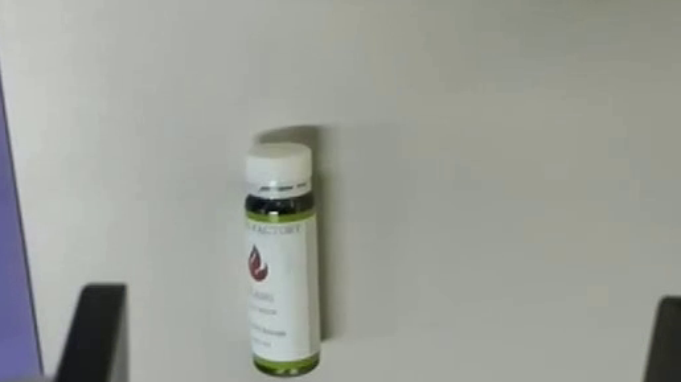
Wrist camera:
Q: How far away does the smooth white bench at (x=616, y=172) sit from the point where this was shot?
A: 350mm
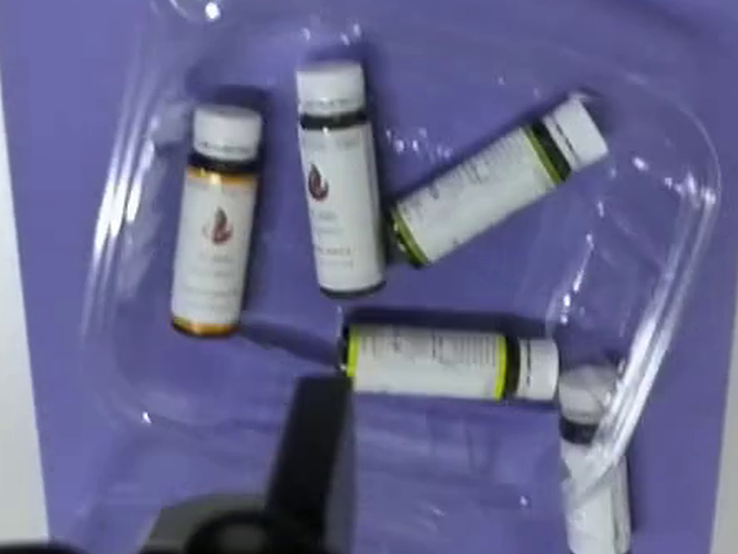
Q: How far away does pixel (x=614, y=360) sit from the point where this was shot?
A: 453mm
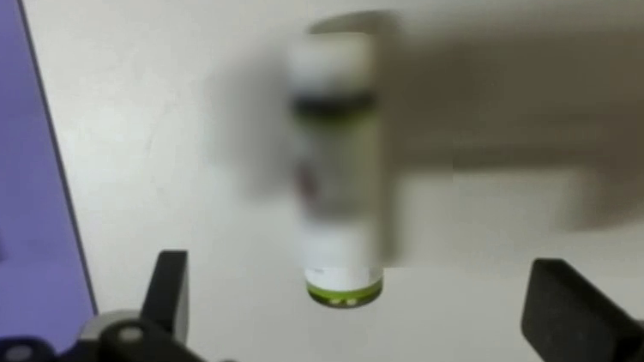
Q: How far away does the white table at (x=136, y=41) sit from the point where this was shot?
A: 184mm
